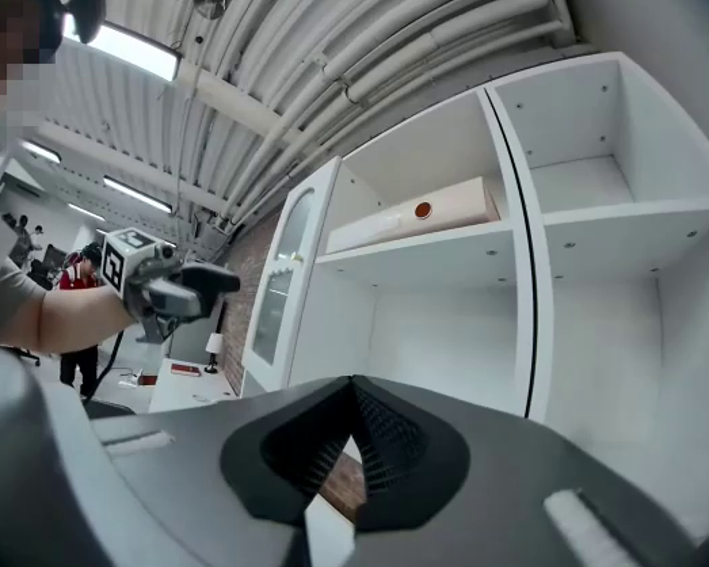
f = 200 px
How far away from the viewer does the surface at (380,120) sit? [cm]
96.3
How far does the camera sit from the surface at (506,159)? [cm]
20.9
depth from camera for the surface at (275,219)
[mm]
1872
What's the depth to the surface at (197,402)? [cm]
105.8
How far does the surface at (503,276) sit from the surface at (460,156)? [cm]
32.2
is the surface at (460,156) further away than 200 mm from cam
yes
